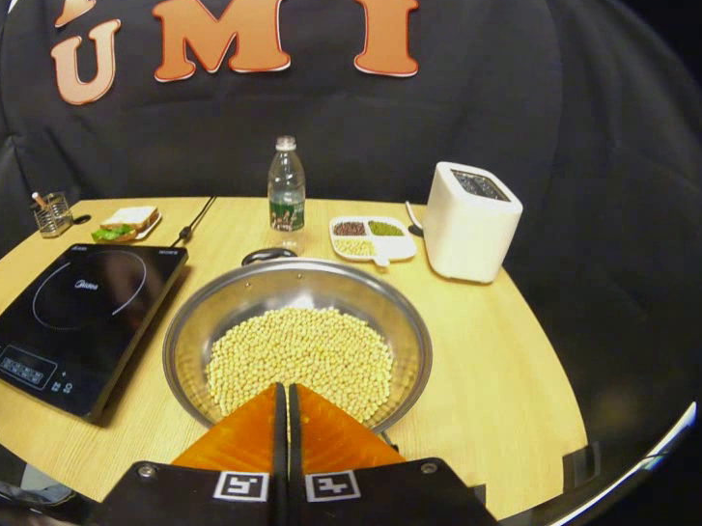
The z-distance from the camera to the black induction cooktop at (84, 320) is 25.5 cm.
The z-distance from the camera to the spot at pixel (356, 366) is 31.5 cm.
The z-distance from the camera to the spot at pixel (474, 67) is 61.0 cm.
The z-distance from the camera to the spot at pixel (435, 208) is 54.5 cm.
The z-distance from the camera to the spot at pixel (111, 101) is 53.9 cm.
